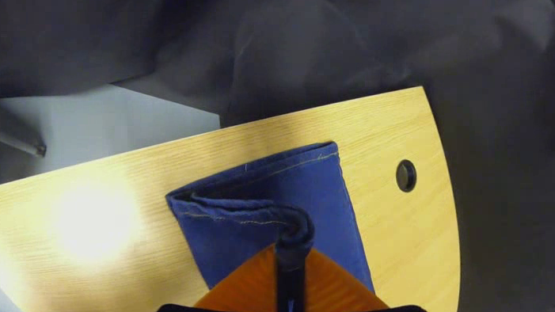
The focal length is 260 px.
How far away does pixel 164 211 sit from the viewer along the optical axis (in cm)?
23.4

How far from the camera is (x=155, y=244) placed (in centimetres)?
22.5

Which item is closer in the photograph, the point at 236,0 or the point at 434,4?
the point at 434,4

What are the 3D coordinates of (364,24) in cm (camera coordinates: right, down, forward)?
(15.9, -27.6, 39.0)

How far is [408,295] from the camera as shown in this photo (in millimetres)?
382

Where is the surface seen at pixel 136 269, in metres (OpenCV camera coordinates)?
(-0.148, 0.137, 0.211)

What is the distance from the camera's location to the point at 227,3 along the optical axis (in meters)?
0.44

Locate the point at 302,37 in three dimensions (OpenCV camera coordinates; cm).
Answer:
(5.0, -28.5, 48.3)

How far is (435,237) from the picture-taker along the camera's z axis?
1.388 feet

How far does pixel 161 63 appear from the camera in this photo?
0.66m

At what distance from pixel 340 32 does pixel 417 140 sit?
0.934 feet

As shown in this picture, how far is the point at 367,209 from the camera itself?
0.36 m

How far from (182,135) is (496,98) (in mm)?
1001

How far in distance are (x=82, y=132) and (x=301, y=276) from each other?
3.457 feet

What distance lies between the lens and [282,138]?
30.1 cm

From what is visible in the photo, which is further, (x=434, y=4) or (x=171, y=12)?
(x=171, y=12)

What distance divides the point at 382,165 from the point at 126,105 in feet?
3.10

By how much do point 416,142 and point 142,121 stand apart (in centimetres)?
93.4

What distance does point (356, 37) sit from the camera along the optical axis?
42.5cm

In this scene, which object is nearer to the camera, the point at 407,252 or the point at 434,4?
the point at 434,4

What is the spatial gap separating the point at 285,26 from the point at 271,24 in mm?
33

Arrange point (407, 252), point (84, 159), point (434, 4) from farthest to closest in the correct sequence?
point (84, 159) > point (407, 252) > point (434, 4)

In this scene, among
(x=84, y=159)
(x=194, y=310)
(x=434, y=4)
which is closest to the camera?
(x=194, y=310)
